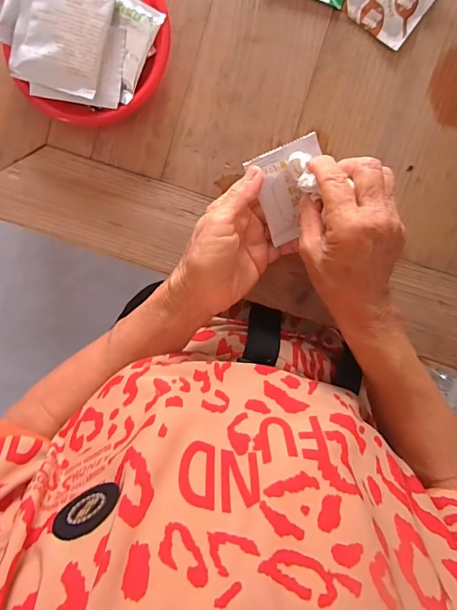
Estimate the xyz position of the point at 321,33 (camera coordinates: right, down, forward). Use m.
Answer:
(0.082, -0.238, 0.348)

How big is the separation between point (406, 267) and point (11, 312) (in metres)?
1.22

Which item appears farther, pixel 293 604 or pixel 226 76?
pixel 226 76

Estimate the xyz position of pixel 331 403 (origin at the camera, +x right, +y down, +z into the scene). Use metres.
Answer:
(0.075, 0.071, 0.314)

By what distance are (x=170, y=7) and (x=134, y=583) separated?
0.41m

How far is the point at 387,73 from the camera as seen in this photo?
0.35 meters

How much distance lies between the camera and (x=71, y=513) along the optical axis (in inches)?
9.48

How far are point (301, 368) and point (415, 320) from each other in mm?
119

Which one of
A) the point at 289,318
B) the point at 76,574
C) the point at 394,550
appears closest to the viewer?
the point at 76,574

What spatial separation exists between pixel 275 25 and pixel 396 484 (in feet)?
1.22

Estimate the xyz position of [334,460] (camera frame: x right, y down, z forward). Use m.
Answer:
(0.064, 0.093, 0.264)

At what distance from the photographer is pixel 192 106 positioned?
1.206 feet

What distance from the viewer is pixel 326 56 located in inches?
13.87

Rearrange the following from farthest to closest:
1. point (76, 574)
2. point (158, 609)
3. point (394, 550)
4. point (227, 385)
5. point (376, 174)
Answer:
point (227, 385) → point (376, 174) → point (394, 550) → point (76, 574) → point (158, 609)

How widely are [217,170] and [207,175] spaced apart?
0.42 inches

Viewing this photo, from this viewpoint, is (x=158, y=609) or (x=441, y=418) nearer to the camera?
(x=158, y=609)

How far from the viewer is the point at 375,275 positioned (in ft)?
0.99

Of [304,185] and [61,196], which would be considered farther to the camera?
[61,196]

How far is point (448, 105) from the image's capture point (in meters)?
0.36

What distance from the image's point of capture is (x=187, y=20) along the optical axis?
0.35 m

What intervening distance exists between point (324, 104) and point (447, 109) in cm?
10.6

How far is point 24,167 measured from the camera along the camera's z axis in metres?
0.39

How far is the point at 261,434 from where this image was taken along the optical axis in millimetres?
290
